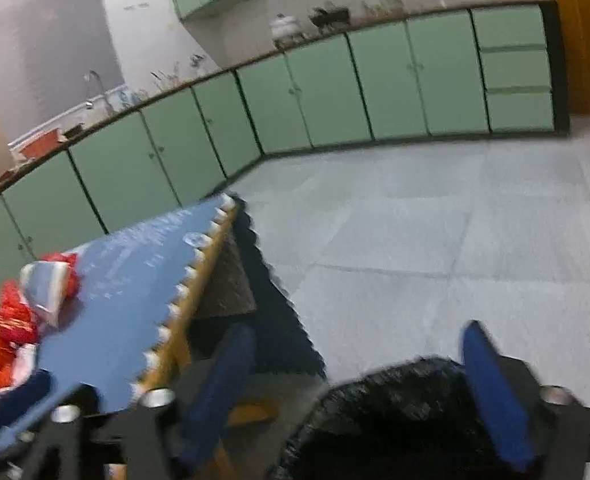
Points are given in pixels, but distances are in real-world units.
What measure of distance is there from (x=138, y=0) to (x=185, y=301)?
115.59 inches

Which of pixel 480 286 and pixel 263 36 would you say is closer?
pixel 480 286

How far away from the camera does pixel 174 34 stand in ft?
8.204

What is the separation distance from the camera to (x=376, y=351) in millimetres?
848

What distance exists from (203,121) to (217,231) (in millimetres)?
1954

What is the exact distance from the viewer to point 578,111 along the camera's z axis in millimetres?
1685

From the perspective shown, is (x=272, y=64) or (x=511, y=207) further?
(x=272, y=64)

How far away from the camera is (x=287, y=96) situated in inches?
90.55

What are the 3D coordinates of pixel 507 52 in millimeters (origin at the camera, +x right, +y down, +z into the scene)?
(1055, -986, 1383)

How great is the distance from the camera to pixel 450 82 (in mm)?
1659

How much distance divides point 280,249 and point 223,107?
1407mm

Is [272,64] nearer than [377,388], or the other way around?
[377,388]

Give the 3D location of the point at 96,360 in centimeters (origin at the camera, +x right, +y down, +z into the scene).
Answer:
(-21.3, 12.3, 31.2)

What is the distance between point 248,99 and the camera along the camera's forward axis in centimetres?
249.0

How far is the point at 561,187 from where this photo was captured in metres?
1.120

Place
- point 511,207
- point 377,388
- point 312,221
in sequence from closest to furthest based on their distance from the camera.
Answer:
point 377,388
point 511,207
point 312,221

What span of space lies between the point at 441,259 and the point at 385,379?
0.731 metres

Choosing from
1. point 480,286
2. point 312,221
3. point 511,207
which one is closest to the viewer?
point 480,286

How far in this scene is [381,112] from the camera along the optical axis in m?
2.006

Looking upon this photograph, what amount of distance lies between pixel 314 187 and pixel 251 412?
1.393 metres

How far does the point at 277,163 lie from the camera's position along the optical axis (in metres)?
2.562

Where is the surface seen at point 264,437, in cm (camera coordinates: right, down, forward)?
(-8.7, 45.7, 72.8)

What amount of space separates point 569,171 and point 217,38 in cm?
302.6
